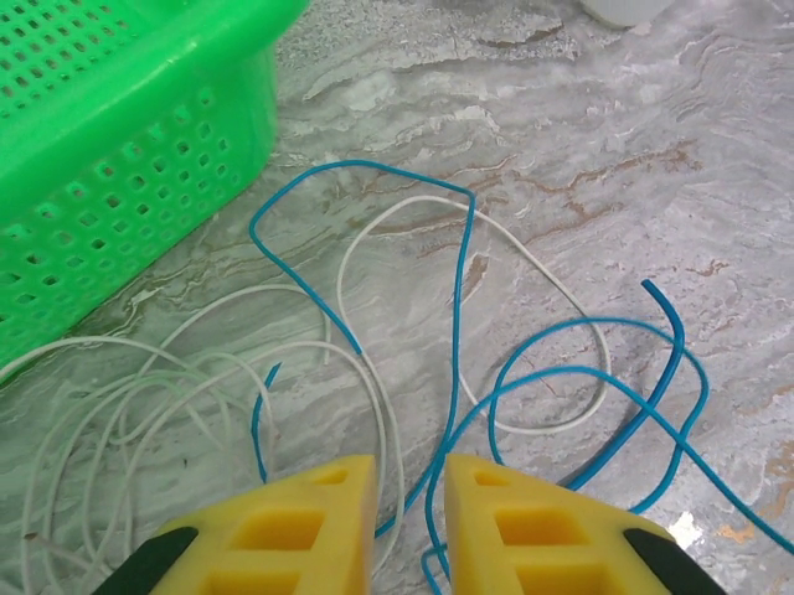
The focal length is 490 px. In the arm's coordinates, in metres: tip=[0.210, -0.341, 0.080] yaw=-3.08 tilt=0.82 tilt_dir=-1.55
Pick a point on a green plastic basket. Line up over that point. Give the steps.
Green plastic basket: at (139, 102)
Where the gripper would land: (402, 483)
Offset right in the picture ≈ -0.047 m
Offset up in the picture ≈ 0.061 m
Picture right, in the arm's axes = (cos(yaw), sin(yaw)) = (cos(-3.08), sin(-3.08)) = (-0.998, -0.062)
Picture up, in the arm's axes = (-sin(yaw), cos(yaw)) = (0.062, -0.998)
Move = offset right · picture right + offset up · picture up = -0.047 · (-0.998, -0.062) + 0.061 · (0.062, -0.998) = (0.051, -0.058) m
Goal = tip + move = (0.210, -0.341) + (0.051, -0.058) = (0.261, -0.399) m
Distance to move = √(0.051² + (-0.058)²) = 0.077 m
Already lined up (within 0.02 m)? 0.077 ≥ 0.02, so no
